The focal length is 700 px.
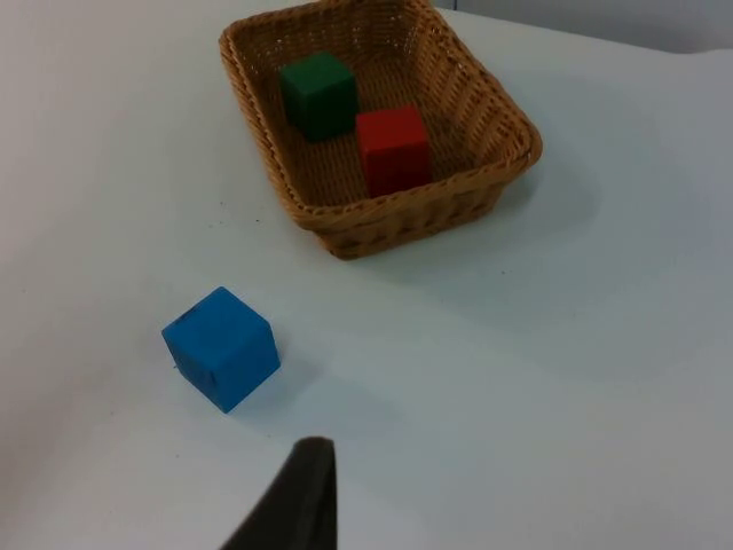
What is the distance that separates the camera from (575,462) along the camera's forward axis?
0.411m

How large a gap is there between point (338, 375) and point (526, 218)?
20.1cm

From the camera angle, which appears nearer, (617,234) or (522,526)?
(522,526)

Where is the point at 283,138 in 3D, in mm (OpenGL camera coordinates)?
(-71, 137, -610)

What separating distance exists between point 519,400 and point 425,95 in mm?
318

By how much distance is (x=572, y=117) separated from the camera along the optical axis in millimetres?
623

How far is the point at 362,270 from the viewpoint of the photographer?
0.522 metres

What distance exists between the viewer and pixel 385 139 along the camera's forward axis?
0.520 meters

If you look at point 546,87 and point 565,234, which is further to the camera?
point 546,87

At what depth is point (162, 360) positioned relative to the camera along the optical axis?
48.1 centimetres

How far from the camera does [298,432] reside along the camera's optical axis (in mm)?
437

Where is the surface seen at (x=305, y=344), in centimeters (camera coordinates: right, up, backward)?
(-4.2, -3.4, -48.2)

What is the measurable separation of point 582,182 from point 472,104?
0.109 metres

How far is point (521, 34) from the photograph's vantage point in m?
0.716

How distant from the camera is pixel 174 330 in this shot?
434 millimetres

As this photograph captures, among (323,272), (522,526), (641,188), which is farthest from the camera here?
(641,188)

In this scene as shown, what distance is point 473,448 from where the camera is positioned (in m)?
0.421

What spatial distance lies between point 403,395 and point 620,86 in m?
0.386

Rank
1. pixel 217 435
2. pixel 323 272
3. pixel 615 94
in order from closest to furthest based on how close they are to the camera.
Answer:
pixel 217 435, pixel 323 272, pixel 615 94

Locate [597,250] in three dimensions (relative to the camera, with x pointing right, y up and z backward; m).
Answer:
(0.171, 0.033, -0.519)

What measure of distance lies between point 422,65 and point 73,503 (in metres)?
0.460

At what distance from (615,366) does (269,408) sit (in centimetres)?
22.4
